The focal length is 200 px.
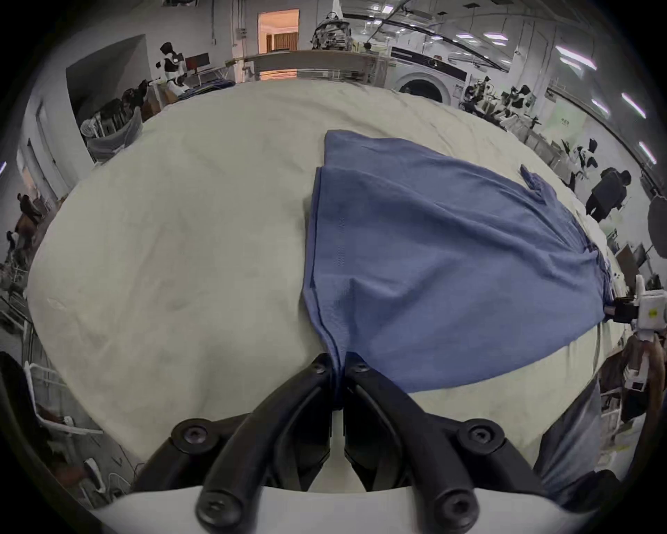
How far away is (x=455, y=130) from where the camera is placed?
1.167 feet

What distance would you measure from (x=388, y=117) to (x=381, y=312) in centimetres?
37.9

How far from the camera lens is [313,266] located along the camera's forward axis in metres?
0.164

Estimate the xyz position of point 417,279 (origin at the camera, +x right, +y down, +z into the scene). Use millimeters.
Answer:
(75, 11, 169)

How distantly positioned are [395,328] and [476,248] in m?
0.147

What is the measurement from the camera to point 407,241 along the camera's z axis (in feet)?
0.625

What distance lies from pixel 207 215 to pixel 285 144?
0.133 meters

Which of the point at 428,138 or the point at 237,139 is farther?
the point at 428,138

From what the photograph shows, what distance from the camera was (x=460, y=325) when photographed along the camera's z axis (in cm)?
16.4

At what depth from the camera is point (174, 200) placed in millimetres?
160

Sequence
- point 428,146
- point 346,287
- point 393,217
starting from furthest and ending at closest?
point 428,146 > point 393,217 > point 346,287

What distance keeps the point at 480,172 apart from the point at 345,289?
30.2 centimetres

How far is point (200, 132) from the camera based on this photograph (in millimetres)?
236

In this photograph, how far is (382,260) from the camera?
177 millimetres

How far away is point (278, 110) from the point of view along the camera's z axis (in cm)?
28.5

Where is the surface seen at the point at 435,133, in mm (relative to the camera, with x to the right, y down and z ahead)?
(207, -272, 307)

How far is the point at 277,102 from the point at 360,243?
1.286 ft

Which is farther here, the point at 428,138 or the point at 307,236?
the point at 428,138

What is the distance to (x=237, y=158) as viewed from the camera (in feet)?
0.635

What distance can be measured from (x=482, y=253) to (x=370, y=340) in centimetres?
17.6

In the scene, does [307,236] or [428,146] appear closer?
[307,236]

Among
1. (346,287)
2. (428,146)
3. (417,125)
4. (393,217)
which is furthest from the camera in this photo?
(417,125)

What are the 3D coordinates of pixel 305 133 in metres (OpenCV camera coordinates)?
(-0.039, -0.185, 0.232)
